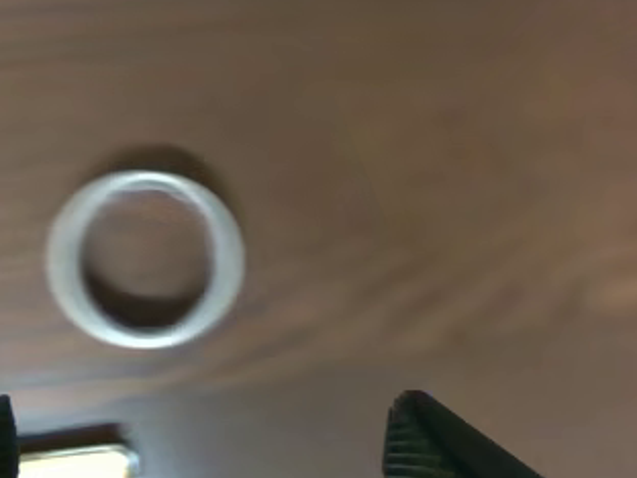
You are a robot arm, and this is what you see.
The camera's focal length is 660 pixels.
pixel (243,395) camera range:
14 inches
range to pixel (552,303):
16 inches
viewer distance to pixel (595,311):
16 inches
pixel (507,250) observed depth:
16 inches
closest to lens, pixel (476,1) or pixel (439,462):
pixel (439,462)
